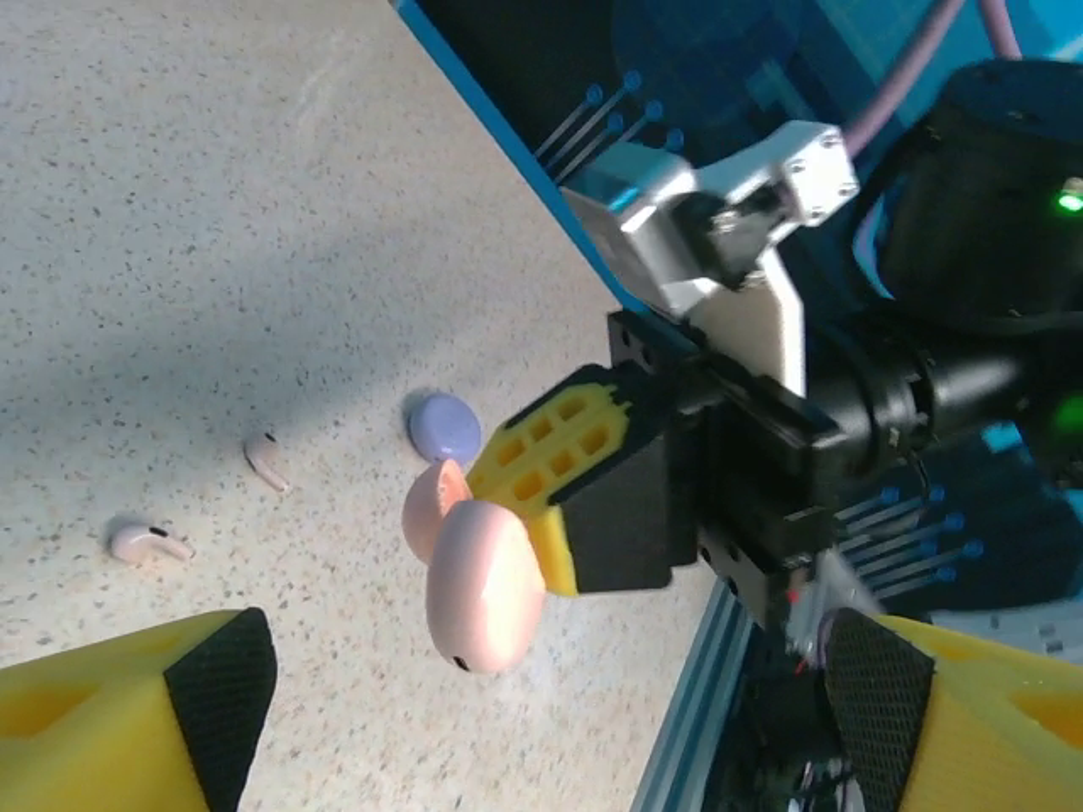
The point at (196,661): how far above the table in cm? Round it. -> 23 cm
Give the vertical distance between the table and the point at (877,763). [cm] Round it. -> 27 cm
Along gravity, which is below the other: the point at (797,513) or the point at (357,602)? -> The point at (357,602)
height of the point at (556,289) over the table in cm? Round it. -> 0 cm
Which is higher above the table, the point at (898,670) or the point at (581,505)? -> The point at (898,670)
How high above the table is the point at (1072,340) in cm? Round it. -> 31 cm
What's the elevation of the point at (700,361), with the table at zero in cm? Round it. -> 23 cm
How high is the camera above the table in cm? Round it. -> 31 cm
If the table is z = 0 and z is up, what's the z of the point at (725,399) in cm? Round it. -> 23 cm
